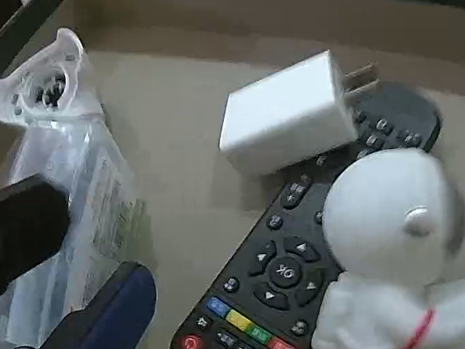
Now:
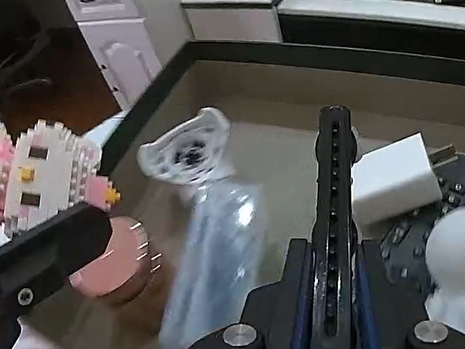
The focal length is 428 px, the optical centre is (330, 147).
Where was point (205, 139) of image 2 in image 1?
[65, 71]
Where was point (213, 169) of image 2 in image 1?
[69, 107]
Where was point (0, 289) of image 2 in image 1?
on the gripper
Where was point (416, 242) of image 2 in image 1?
[319, 203]
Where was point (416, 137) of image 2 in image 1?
[322, 57]
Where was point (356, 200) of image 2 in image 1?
[238, 142]
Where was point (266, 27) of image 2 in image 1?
out of view
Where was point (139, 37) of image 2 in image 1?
out of view
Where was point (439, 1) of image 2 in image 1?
out of view
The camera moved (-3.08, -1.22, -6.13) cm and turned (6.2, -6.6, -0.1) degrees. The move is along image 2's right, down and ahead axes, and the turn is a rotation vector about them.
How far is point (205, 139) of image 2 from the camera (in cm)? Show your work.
Same point in image 1: (65, 71)
Lens distortion: too large to triangulate
Estimated depth ≈ 24.9 cm
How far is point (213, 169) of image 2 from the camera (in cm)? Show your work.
Same point in image 1: (69, 107)
Lens distortion: too large to triangulate
Estimated depth ≈ 24.2 cm
